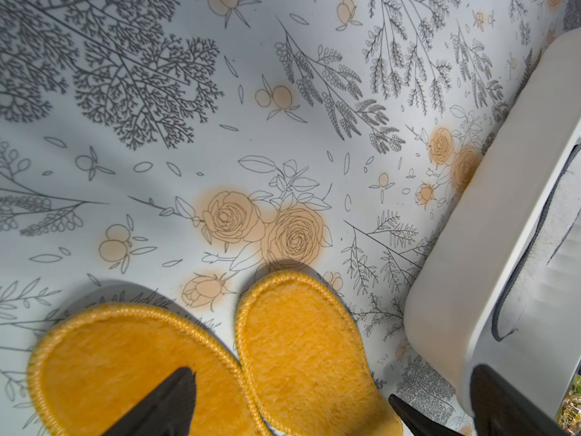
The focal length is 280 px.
the surface at x=433, y=37 distance from viewpoint:
19.0 centimeters
camera proximity the surface at x=467, y=335 vs the surface at x=494, y=373:
The surface at x=494, y=373
real distance the surface at x=494, y=373 to the surface at x=433, y=37:
20.3 centimeters
far object the surface at x=542, y=358 vs the surface at x=221, y=243:
The surface at x=542, y=358
measured distance the surface at x=447, y=136 to the surface at x=221, y=243:
18.9 centimeters
